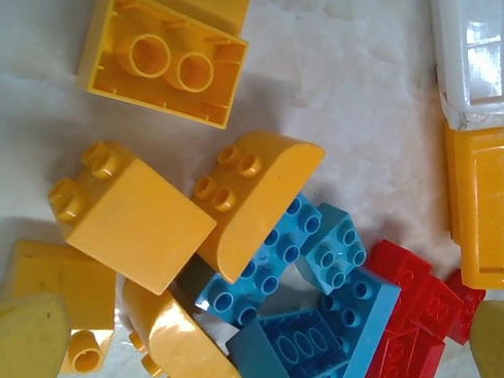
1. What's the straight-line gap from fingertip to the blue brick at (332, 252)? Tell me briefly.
About 4.1 inches.
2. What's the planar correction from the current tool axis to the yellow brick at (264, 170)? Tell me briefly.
0.1 inches left and 0.2 inches up, roughly.
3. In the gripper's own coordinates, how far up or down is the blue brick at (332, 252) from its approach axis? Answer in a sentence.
You'd move 1.9 inches down.
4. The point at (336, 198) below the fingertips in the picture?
No.
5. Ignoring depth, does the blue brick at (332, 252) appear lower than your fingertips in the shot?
No.
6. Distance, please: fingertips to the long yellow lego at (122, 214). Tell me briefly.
2.2 inches in a straight line.
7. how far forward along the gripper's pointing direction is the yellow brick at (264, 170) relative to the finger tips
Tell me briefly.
2.6 inches in the pointing direction.
